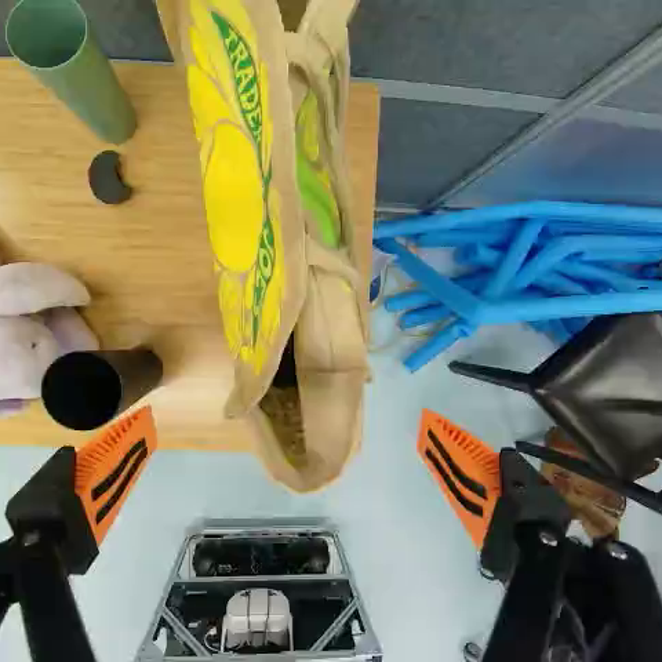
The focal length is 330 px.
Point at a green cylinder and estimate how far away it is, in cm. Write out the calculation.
Location: (50, 37)
Edge pixels: (53, 90), (99, 44)
Apparent size = sqrt((99 - 53)^2 + (90 - 44)^2) = 65 px
Physical size: about 7.3 cm
Depth = focal length * physical size / apparent size = 330 * 7.3 / 65 = 37.1 cm
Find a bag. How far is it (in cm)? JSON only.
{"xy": [265, 83], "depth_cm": 25.4}
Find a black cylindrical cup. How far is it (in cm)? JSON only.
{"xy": [87, 386], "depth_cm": 42.4}
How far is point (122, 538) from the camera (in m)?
1.22
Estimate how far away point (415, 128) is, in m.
0.70
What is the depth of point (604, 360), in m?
0.85
